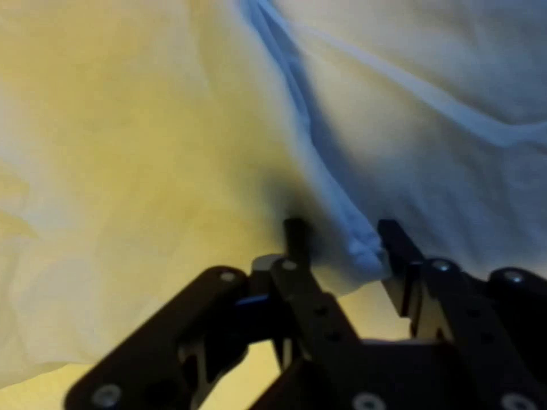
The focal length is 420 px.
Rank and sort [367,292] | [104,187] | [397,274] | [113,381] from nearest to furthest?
[113,381], [397,274], [367,292], [104,187]

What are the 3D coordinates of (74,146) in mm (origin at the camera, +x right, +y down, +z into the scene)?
(-103, -30, 213)

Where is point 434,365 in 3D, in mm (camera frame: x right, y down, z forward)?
(34, 34, 90)

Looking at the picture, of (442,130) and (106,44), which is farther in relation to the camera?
(106,44)

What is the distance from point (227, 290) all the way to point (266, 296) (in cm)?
1.3

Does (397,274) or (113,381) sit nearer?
(113,381)

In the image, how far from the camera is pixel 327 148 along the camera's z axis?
176mm

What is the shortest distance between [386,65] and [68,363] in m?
0.243

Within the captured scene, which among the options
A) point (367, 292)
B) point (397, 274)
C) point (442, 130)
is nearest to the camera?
point (397, 274)

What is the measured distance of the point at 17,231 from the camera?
23.9cm

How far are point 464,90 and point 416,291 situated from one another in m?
0.082

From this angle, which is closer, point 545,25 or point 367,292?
point 545,25

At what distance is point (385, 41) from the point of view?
16.6 cm

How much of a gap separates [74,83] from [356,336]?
0.185m

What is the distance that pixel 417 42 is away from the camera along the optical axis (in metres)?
0.162

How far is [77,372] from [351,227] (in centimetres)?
22.0

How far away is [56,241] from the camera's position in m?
0.231

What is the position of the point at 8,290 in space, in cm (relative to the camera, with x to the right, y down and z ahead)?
(-16.2, 5.3, 25.2)

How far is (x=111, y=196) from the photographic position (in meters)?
0.214

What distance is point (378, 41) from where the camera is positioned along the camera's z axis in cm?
16.7

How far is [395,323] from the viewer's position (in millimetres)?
186

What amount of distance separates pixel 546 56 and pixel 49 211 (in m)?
0.240

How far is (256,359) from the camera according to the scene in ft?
0.712
